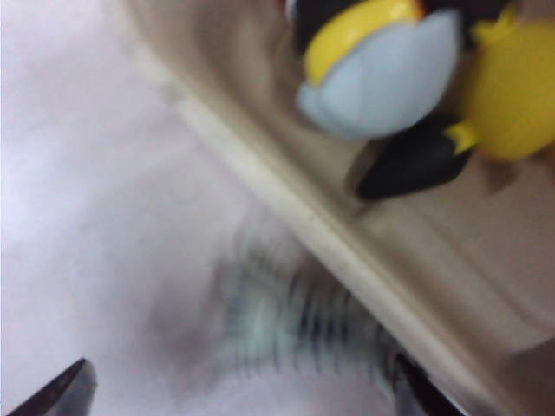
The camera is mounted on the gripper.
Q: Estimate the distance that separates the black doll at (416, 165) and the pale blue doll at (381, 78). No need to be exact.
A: Approx. 1 inch
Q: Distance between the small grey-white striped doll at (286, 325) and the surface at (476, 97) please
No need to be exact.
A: Approx. 3 inches
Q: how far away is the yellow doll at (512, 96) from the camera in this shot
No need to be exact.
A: Approx. 4 inches
